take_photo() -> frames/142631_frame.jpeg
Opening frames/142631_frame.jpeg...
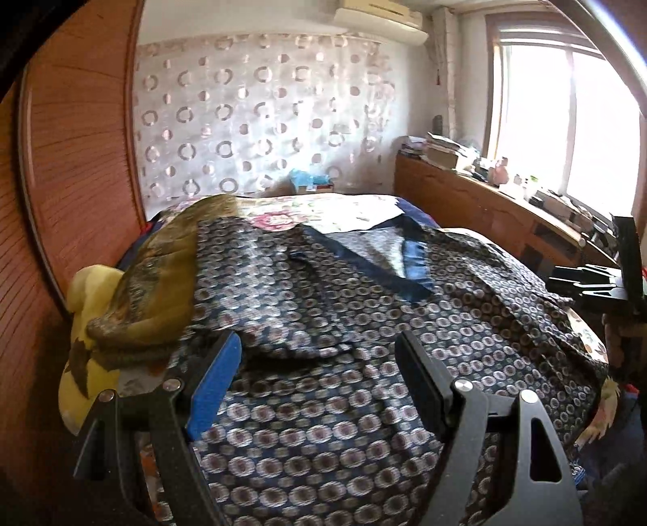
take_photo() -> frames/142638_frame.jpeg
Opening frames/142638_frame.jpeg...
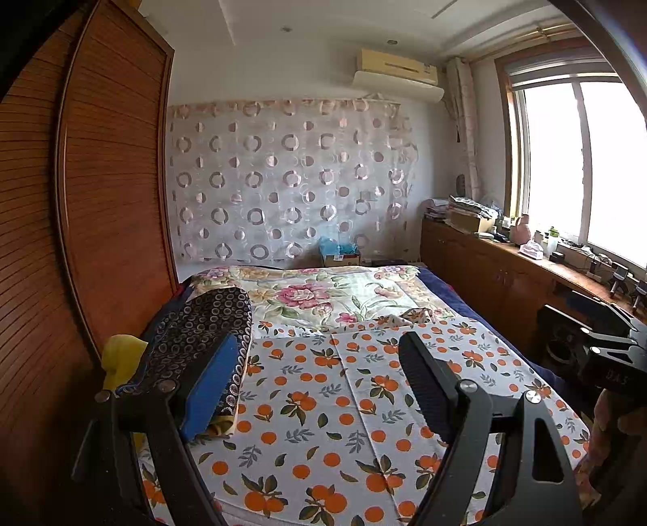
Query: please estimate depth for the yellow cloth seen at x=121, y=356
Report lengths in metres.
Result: 0.422 meters
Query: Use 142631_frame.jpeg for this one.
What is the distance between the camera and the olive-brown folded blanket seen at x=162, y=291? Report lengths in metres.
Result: 0.232 meters
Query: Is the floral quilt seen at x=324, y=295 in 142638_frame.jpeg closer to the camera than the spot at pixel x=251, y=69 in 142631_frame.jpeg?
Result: yes
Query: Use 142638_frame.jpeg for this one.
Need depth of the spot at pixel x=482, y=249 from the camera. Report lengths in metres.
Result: 1.518 meters
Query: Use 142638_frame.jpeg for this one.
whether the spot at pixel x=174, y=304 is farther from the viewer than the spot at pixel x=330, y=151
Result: no
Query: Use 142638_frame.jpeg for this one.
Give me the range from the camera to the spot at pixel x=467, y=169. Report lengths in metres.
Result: 1.898 meters
